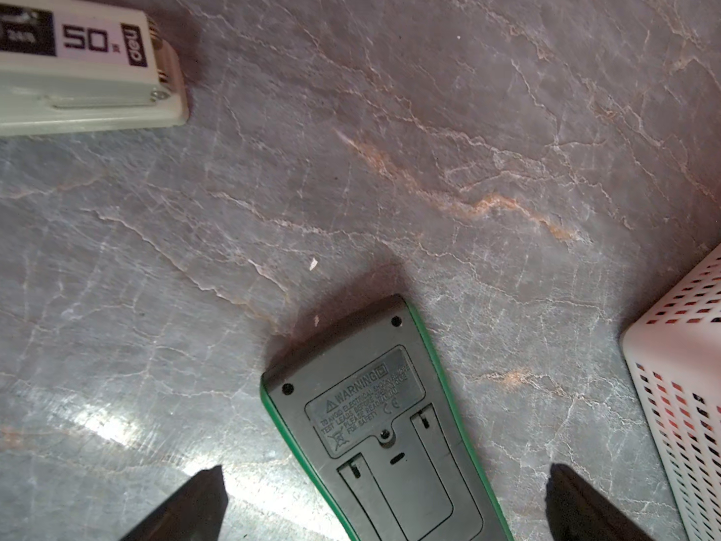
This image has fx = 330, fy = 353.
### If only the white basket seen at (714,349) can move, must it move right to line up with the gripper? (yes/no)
no

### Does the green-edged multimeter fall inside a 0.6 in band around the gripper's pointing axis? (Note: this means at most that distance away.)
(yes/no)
no

